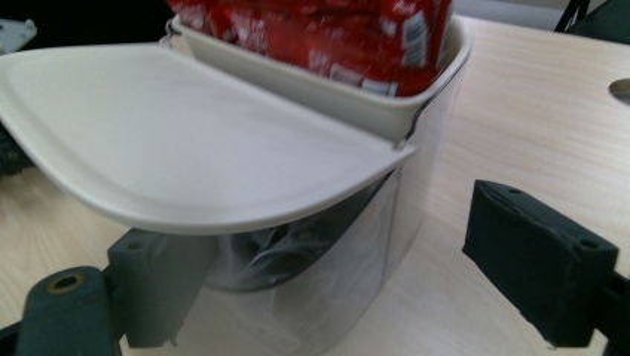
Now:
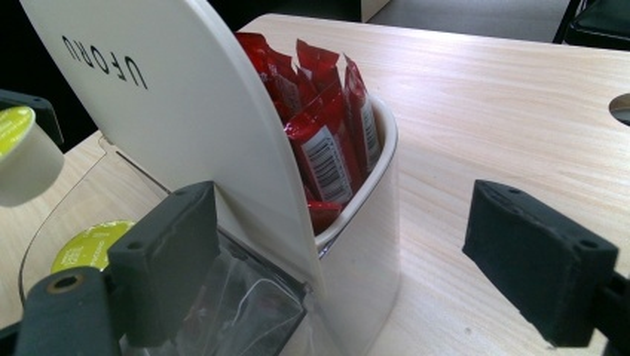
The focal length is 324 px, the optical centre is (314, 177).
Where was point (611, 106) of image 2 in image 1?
[611, 87]
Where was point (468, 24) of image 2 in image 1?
hidden
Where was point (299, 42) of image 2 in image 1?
out of view
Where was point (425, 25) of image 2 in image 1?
hidden
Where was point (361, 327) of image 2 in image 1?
[400, 234]
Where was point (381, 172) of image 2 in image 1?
[462, 59]
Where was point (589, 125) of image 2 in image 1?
[591, 101]
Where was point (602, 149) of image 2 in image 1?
[602, 121]
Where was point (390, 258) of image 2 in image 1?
[431, 174]
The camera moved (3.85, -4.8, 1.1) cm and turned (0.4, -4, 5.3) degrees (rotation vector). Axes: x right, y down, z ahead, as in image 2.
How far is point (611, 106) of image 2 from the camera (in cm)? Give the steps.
Same point in image 1: (611, 87)
Lens distortion: small
Corrected for the turn = (611, 87) rotated by (-0.4, 4, -5.3) degrees = (644, 53)
Disparity in y = 53 - 106 = -53 px
Pixels from centre = 53 - 177 = -124 px
Depth = (focal length · move down - pixels from centre · move ahead) / disparity = (324 · (-4.8) - (-124) · 1.1) / (-53) = (-1555.2 - (-136.4)) / (-53) = -1418.8 / (-53) = 26.8 cm
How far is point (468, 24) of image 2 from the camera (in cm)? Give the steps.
Same point in image 1: hidden, so can't triangulate
Depth by eye ≈ 145.8 cm
